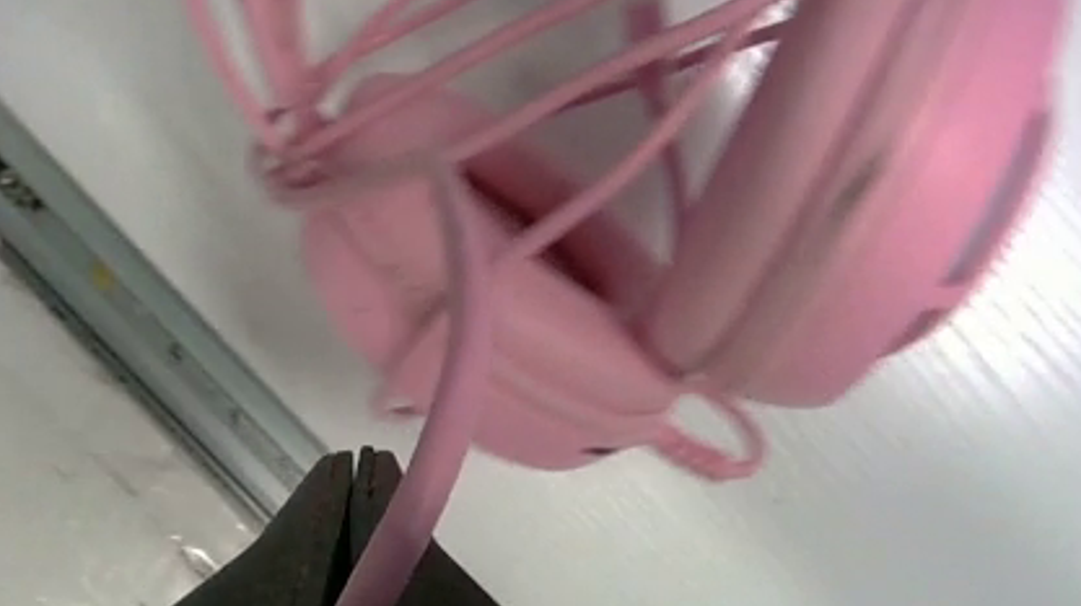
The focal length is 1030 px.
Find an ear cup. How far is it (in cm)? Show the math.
Position in the image: (882, 161)
Opposite edges: (752, 101), (1007, 230)
Size in pixels = √((1007 - 752)² + (230 - 101)²) = 286 px
Real size ≈ 5.6 cm
Depth = focal length × real size / size in pixels = 1030 × 5.6 / 286 = 20.2 cm
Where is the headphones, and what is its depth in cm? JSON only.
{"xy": [511, 317], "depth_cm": 22.7}
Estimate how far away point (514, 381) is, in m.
0.234
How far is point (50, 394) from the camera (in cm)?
33.0
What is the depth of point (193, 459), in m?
0.332
